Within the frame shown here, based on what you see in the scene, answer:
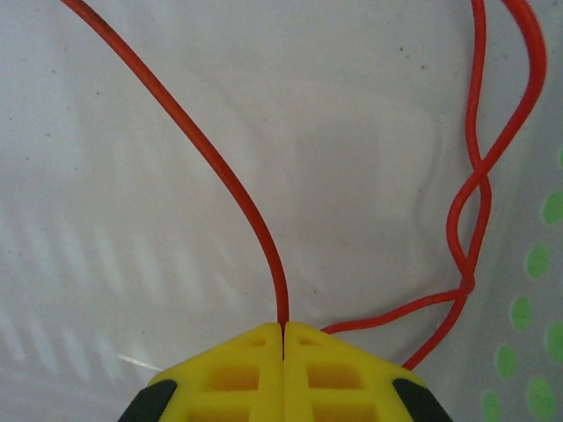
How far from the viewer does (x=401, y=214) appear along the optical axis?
114 mm

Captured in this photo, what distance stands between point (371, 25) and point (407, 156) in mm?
42

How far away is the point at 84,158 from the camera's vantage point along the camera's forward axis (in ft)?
0.422

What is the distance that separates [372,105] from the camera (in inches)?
4.34

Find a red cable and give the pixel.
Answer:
(221, 176)

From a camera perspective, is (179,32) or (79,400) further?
(79,400)

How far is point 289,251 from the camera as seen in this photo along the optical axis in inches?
4.79

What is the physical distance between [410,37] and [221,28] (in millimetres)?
61

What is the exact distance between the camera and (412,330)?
11.9 centimetres

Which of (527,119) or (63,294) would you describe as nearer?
(527,119)

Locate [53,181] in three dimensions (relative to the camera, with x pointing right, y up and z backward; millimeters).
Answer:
(-86, 12, -132)

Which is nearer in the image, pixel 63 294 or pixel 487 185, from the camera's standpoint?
pixel 487 185

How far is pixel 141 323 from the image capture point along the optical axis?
13.5 cm

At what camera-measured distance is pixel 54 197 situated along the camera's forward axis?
0.133 meters

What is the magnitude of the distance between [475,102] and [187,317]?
123 mm

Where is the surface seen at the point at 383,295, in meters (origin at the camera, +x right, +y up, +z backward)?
(0.036, -0.029, -0.119)

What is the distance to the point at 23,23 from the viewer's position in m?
0.124

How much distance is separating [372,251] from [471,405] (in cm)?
6.4
